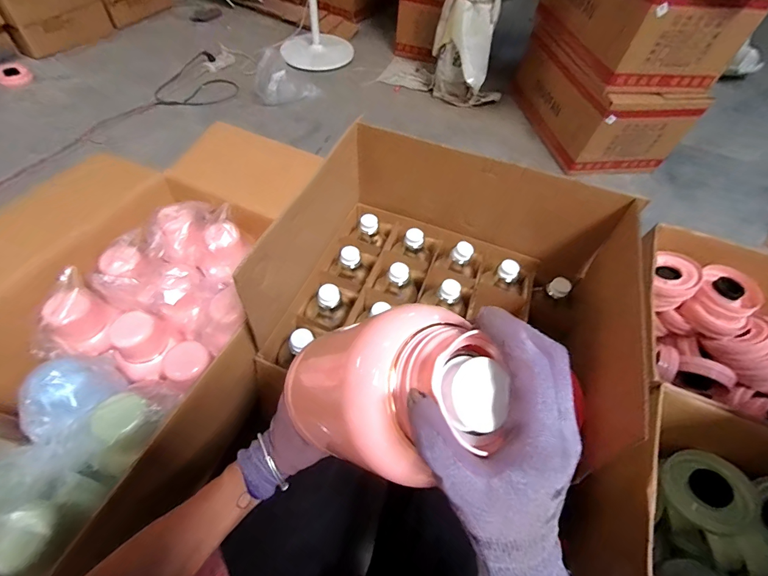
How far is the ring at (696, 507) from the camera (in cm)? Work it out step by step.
Edge pixels: (663, 462), (760, 521)
Real size: about 20.6 cm
Size in the image = sqrt((760 - 663)^2 + (521 - 462)^2) = 114 px
Focal length: about 360 px
Distance from the camera = focal length * real size / size in the image = 360 * 20.6 / 114 = 65.1 cm
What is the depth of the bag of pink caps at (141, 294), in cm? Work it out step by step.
Edge pixels: (39, 313), (244, 313)
Real size: about 42.9 cm
Size in the image = 244 - 39 = 205 px
Distance from the camera = focal length * real size / size in the image = 360 * 42.9 / 205 = 75.3 cm
